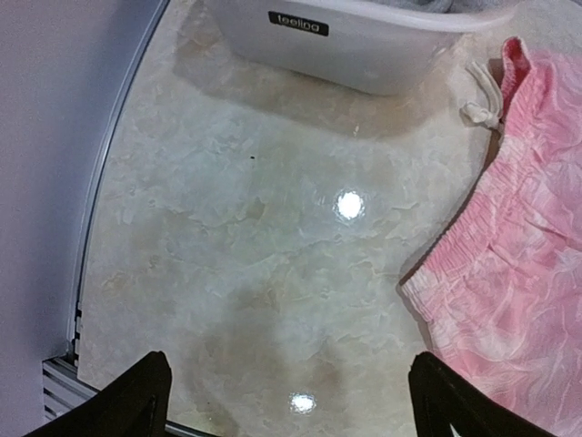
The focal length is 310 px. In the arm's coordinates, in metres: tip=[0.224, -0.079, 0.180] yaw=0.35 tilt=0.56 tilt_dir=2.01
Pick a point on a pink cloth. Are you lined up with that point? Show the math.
Pink cloth: at (496, 291)
Spot straight below the gripper: (300, 298)
Gap right in the picture ~ 0.182 m
Gap up in the picture ~ 0.001 m
Picture right, in the arm's axes = (cos(yaw), sin(yaw)) = (cos(0.35), sin(0.35)) = (0.939, 0.343)
Picture up, in the arm's axes = (-sin(yaw), cos(yaw)) = (-0.343, 0.939)
Move = gap right * picture right + gap up * picture up = 0.182 * (0.939, 0.343) + 0.001 * (-0.343, 0.939) = (0.171, 0.063) m
New position = tip + move = (0.224, -0.079) + (0.171, 0.063) = (0.395, -0.016) m
Length of the move = sqrt(0.171**2 + 0.063**2) = 0.182 m
Lined up (within 0.02 m)? 0.182 >= 0.02, so no
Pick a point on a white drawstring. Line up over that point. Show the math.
White drawstring: at (482, 116)
Spot straight below the gripper: (300, 298)
Gap right in the picture ~ 0.187 m
Gap up in the picture ~ 0.173 m
Picture right, in the arm's axes = (cos(yaw), sin(yaw)) = (cos(0.35), sin(0.35)) = (0.939, 0.343)
Picture up, in the arm's axes = (-sin(yaw), cos(yaw)) = (-0.343, 0.939)
Move = gap right * picture right + gap up * picture up = 0.187 * (0.939, 0.343) + 0.173 * (-0.343, 0.939) = (0.116, 0.227) m
New position = tip + move = (0.224, -0.079) + (0.116, 0.227) = (0.340, 0.148) m
Length of the move = sqrt(0.116**2 + 0.227**2) = 0.255 m
Lined up before moving (within 0.02 m)? 0.255 >= 0.02, so no
